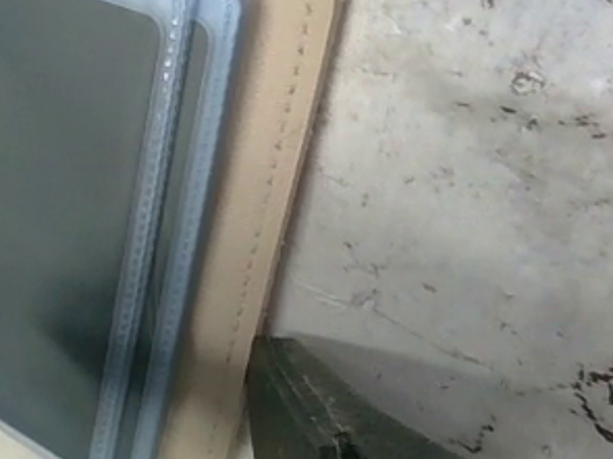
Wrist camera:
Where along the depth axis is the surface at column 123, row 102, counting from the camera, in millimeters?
Close to 145 millimeters.

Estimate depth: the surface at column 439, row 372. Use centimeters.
Depth: 14.2 centimeters.

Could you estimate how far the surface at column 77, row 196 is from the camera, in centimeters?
15.4 centimeters.

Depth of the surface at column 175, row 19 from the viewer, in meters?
The camera is 0.137 meters from the surface at column 175, row 19.

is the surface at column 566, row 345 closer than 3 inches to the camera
no

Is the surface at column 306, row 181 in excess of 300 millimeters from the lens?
no

